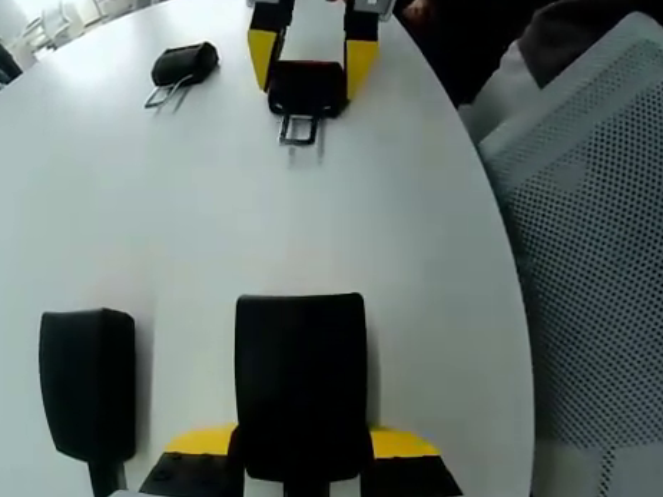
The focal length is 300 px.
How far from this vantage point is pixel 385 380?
0.129m

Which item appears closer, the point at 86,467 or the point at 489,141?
the point at 86,467

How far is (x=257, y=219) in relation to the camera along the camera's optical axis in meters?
0.158

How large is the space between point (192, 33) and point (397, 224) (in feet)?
1.033

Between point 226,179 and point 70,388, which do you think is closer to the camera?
point 70,388

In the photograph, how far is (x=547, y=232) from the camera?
158mm

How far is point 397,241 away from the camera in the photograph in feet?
0.520

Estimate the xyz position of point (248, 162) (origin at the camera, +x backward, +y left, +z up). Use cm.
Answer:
(-17.4, 4.9, 5.3)

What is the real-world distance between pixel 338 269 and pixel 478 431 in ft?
0.369

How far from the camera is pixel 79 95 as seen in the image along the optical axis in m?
0.214

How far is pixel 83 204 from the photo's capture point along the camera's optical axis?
0.514 feet

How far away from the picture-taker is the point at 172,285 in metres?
0.139

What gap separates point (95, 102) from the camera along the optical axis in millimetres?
205

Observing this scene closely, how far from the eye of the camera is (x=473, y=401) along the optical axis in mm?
127

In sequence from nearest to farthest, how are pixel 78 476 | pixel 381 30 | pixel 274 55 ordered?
pixel 78 476, pixel 274 55, pixel 381 30

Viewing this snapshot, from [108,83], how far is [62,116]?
6.0 cm

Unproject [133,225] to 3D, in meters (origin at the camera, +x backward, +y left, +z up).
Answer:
(-0.152, 0.116, 0.016)

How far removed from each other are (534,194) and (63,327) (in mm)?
277

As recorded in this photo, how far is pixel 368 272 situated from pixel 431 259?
0.118 feet

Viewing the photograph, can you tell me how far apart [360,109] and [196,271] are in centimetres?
15.3

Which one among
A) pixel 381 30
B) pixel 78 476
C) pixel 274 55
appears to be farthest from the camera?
pixel 381 30

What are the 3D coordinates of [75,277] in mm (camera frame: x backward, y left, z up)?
(-135, 155, -13)

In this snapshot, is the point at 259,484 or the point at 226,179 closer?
the point at 259,484
